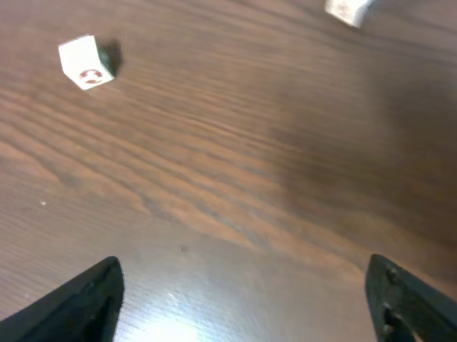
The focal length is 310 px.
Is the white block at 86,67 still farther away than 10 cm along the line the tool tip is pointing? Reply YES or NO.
YES
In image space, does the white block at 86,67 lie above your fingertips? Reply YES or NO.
YES
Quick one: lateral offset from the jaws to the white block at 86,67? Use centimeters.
left by 13.0 cm
